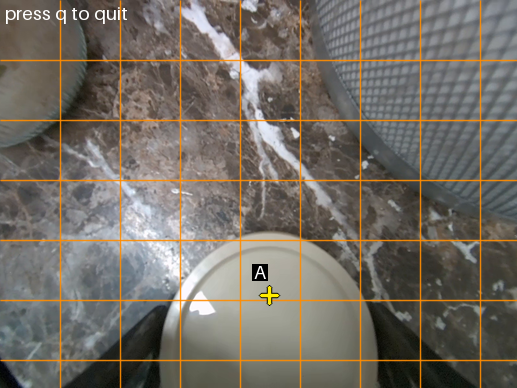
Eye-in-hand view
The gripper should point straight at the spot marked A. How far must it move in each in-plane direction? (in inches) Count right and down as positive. (0.0, -0.6)
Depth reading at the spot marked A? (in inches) 3.4
